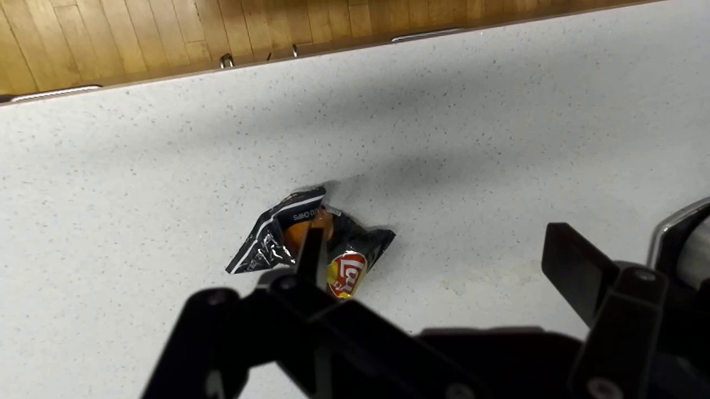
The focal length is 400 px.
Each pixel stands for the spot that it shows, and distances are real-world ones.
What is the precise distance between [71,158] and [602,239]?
59.6 centimetres

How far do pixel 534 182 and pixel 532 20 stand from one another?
0.174 metres

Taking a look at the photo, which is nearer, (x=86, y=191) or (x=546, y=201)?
(x=86, y=191)

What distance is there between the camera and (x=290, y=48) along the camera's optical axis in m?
1.173

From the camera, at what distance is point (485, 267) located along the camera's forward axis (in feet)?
1.640

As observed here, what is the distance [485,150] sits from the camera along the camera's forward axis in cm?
43.8

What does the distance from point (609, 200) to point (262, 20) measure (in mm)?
992

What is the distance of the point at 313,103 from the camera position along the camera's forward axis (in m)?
0.388

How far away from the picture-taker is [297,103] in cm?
38.5

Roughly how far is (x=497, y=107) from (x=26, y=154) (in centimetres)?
44.8

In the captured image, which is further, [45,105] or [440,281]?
[440,281]

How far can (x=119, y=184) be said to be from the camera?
386mm

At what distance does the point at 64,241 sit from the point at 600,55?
1.875ft

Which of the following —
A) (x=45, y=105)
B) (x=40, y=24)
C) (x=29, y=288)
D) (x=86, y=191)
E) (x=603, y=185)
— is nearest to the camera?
(x=45, y=105)

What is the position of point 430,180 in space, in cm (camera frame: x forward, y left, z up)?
(44.1, -7.8, 1.5)

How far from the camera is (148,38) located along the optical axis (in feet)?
3.614

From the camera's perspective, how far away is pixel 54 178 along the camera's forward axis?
37.3 centimetres

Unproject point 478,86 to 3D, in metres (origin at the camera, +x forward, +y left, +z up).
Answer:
(0.409, -0.121, 0.110)

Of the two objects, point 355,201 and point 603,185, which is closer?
point 355,201

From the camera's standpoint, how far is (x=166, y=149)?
38.0 cm

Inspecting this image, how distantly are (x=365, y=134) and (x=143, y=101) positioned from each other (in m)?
0.205

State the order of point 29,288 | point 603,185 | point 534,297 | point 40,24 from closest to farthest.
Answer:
point 29,288 → point 603,185 → point 534,297 → point 40,24

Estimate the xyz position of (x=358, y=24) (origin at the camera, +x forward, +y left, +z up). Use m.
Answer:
(1.179, 0.002, 0.498)
